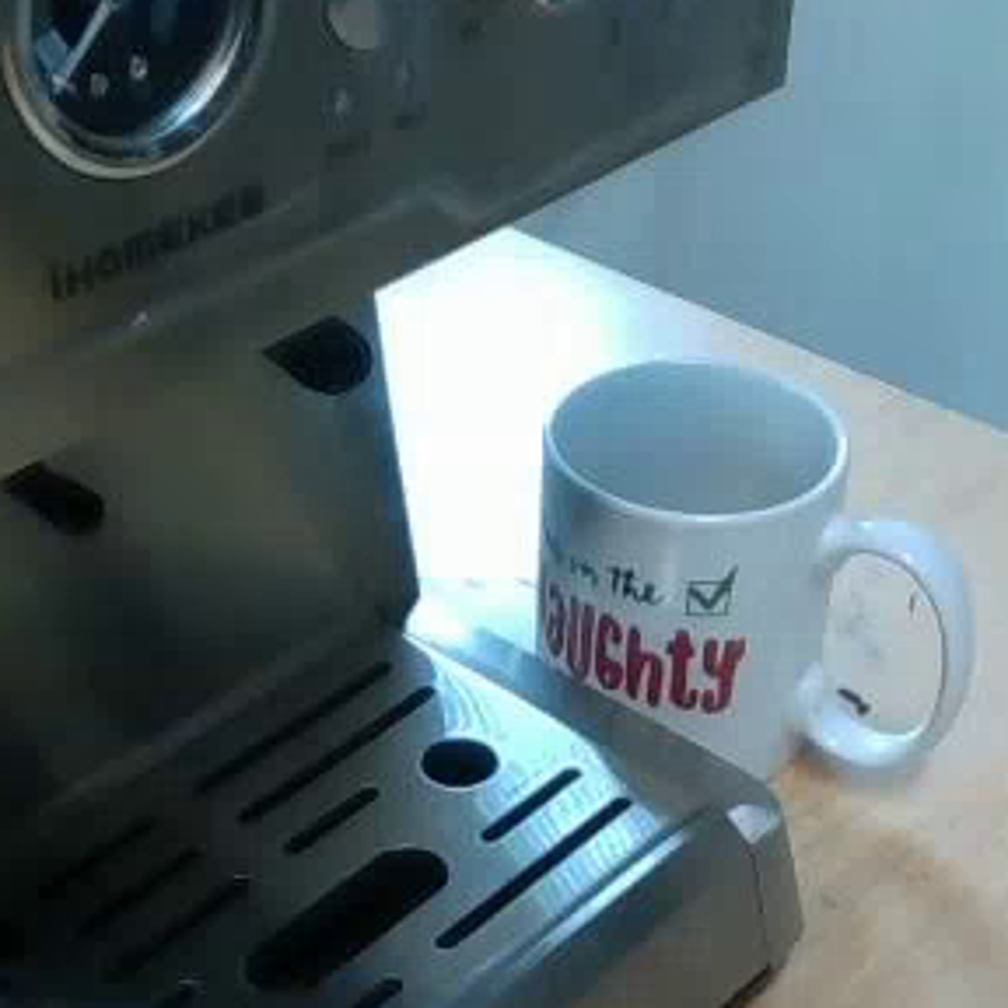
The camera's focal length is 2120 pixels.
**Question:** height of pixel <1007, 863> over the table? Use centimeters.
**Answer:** It's 0.0 centimeters up.

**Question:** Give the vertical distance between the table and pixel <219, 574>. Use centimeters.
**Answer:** Its height is 9.5 centimeters.

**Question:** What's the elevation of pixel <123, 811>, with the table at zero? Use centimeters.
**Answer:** Its height is 5.4 centimeters.

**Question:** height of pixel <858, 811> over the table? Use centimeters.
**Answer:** Its height is 0.0 centimeters.

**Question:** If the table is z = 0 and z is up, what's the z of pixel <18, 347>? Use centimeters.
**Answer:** It's 24.0 centimeters up.

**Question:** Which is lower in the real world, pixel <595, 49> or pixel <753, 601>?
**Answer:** It's pixel <753, 601>.

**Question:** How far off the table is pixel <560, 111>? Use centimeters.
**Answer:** Its height is 23.8 centimeters.

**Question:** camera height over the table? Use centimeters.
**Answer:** It's 37.9 centimeters up.

